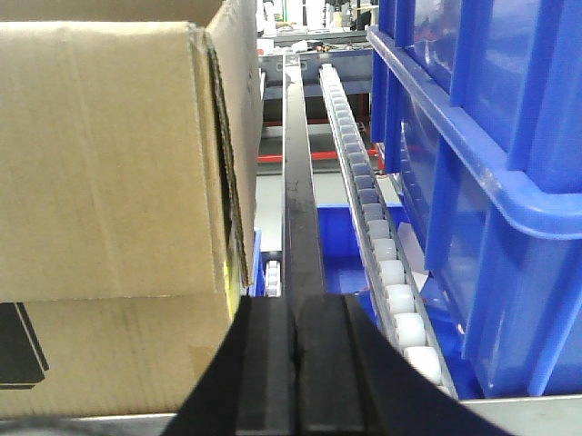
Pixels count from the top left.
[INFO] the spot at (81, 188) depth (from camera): 195 millimetres
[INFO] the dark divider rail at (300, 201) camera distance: 501 millimetres
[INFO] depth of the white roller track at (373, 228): 498 millimetres
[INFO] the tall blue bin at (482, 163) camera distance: 252 millimetres
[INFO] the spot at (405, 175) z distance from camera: 527 millimetres
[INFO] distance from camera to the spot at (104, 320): 248 millimetres
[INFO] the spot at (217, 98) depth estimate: 193 millimetres
